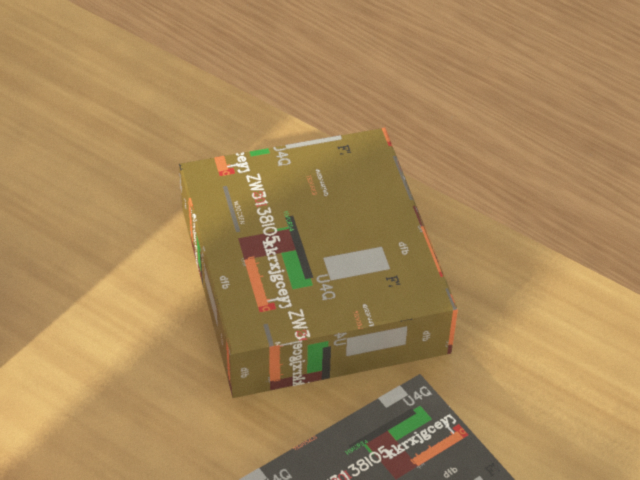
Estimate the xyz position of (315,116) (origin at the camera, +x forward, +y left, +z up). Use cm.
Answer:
(146.3, 0.4, 12.1)

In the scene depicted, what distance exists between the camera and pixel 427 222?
56.8 centimetres

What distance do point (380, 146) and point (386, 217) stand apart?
3.5 centimetres

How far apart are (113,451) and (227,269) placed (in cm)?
7.3

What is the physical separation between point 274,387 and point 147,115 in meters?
0.143

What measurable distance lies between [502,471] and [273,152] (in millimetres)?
150

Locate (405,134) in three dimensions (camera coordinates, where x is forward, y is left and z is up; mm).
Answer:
(1450, -83, 102)

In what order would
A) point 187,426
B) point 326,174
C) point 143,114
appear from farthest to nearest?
point 143,114 → point 326,174 → point 187,426

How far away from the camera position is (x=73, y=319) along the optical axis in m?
0.536

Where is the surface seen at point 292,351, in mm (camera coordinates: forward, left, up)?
(502, 9, -37)

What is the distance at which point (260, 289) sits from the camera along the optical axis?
0.512 metres

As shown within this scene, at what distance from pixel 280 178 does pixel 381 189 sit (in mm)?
37

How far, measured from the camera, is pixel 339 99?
1.479 meters

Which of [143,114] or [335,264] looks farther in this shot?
[143,114]

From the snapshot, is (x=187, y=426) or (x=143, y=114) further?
(x=143, y=114)

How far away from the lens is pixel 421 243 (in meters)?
0.526

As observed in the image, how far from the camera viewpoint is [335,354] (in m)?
0.510

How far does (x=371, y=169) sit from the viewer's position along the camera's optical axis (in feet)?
1.799

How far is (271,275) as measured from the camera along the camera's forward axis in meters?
0.516

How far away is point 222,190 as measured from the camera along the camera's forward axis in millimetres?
541

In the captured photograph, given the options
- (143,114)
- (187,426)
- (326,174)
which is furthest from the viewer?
(143,114)

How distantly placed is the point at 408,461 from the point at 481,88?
1.043 m

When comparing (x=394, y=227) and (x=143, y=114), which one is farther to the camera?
(x=143, y=114)
